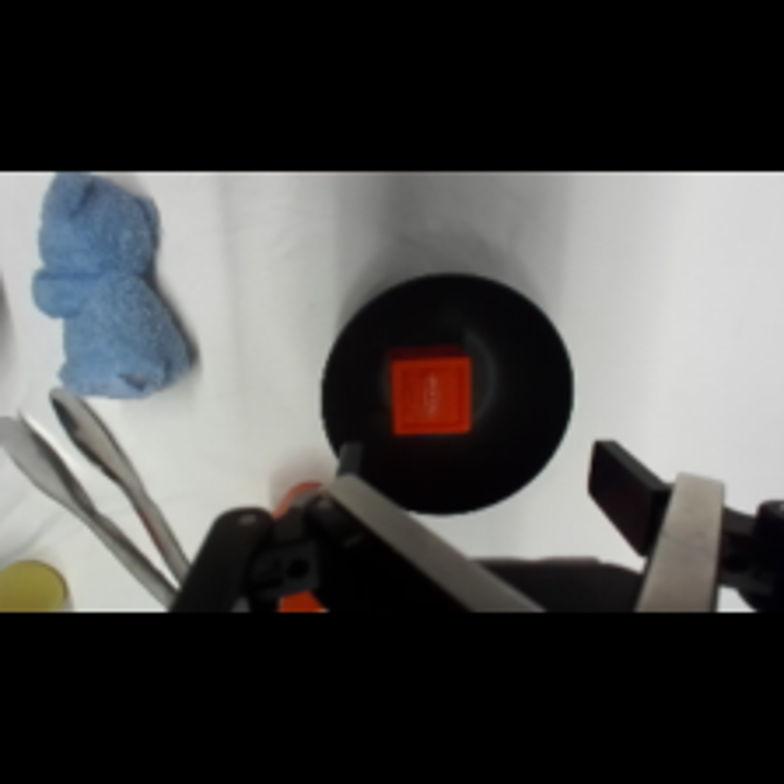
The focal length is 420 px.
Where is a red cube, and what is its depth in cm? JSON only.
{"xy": [432, 393], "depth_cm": 30.2}
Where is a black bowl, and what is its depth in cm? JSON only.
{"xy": [526, 358], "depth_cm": 31.9}
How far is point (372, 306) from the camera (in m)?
0.278
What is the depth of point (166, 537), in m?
0.370
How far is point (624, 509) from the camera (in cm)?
12.8
